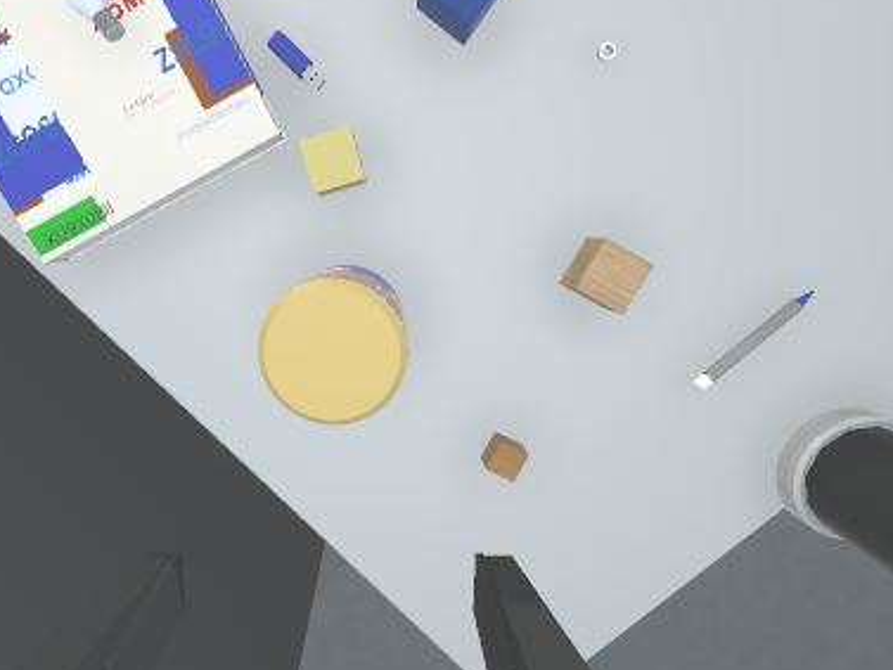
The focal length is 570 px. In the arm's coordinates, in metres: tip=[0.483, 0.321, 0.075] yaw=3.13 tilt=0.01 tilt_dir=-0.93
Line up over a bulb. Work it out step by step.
Bulb: at (93, 3)
Where the gripper would land: (366, 363)
Gap right in the image ≈ -0.147 m
Gap up in the image ≈ 0.181 m
Image right, in the arm's axes = (cos(yaw), sin(yaw)) = (cos(3.13), sin(3.13)) = (-1.000, 0.012)
Image up, in the arm's axes = (-sin(yaw), cos(yaw)) = (-0.012, -1.000)
Move = gap right × image right + gap up × image up = -0.147 × (-1.000, 0.012) + 0.181 × (-0.012, -1.000) = (0.145, -0.183) m
New position = tip + move = (0.483, 0.321) + (0.145, -0.183) = (0.628, 0.138) m
Length of the move = √(0.145² + (-0.183)²) = 0.233 m
Lined up before the move (within 0.02 m)? 0.233 ≥ 0.02, so no
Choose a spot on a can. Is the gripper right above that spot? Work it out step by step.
Can: at (335, 346)
Where the gripper would land: (366, 363)
Gap right in the image ≈ -0.015 m
Gap up in the image ≈ 0.008 m
Image right, in the arm's axes = (cos(yaw), sin(yaw)) = (cos(3.13), sin(3.13)) = (-1.000, 0.012)
Image up, in the arm's axes = (-sin(yaw), cos(yaw)) = (-0.012, -1.000)
Move = gap right × image right + gap up × image up = -0.015 × (-1.000, 0.012) + 0.008 × (-0.012, -1.000) = (0.015, -0.008) m
New position = tip + move = (0.483, 0.321) + (0.015, -0.008) = (0.498, 0.313) m
Length of the move = √(0.015² + (-0.008)²) = 0.017 m
Lined up (within 0.02 m)? 0.017 < 0.02, so yes
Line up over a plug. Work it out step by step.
Plug: at (294, 60)
Where the gripper would land: (366, 363)
Gap right in the image ≈ -0.046 m
Gap up in the image ≈ 0.162 m
Image right, in the arm's axes = (cos(yaw), sin(yaw)) = (cos(3.13), sin(3.13)) = (-1.000, 0.012)
Image up, in the arm's axes = (-sin(yaw), cos(yaw)) = (-0.012, -1.000)
Move = gap right × image right + gap up × image up = -0.046 × (-1.000, 0.012) + 0.162 × (-0.012, -1.000) = (0.044, -0.163) m
New position = tip + move = (0.483, 0.321) + (0.044, -0.163) = (0.527, 0.158) m
Length of the move = √(0.044² + (-0.163)²) = 0.169 m
Lined up before the move (within 0.02 m)? 0.169 ≥ 0.02, so no
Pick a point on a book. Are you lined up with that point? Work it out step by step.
Book: at (48, 65)
Where the gripper would land: (366, 363)
Gap right in the image ≈ -0.185 m
Gap up in the image ≈ 0.156 m
Image right, in the arm's axes = (cos(yaw), sin(yaw)) = (cos(3.13), sin(3.13)) = (-1.000, 0.012)
Image up, in the arm's axes = (-sin(yaw), cos(yaw)) = (-0.012, -1.000)
Move = gap right × image right + gap up × image up = -0.185 × (-1.000, 0.012) + 0.156 × (-0.012, -1.000) = (0.183, -0.158) m
New position = tip + move = (0.483, 0.321) + (0.183, -0.158) = (0.666, 0.163) m
Length of the move = √(0.183² + (-0.158)²) = 0.242 m
Lined up (within 0.02 m)? 0.242 ≥ 0.02, so no
